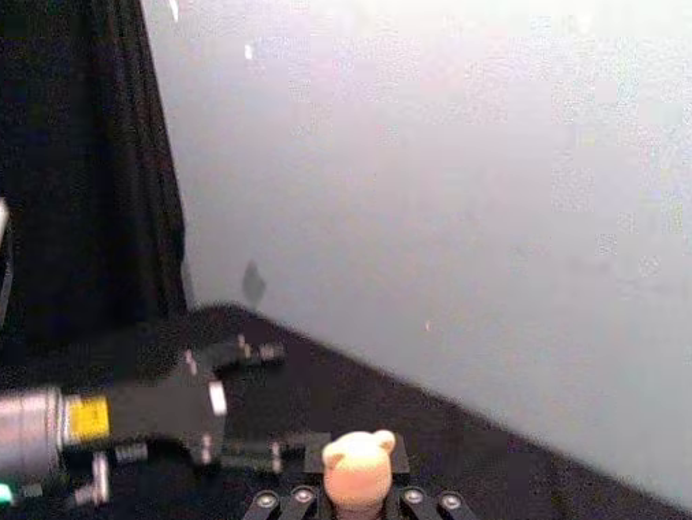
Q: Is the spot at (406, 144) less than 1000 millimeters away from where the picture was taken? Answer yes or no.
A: Yes.
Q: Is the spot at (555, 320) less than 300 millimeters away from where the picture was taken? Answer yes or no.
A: No.
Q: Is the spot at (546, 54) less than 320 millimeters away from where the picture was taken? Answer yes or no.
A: No.
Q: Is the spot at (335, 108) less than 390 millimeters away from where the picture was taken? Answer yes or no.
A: No.
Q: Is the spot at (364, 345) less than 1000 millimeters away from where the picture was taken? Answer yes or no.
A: Yes.
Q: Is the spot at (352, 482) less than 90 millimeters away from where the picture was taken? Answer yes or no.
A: No.
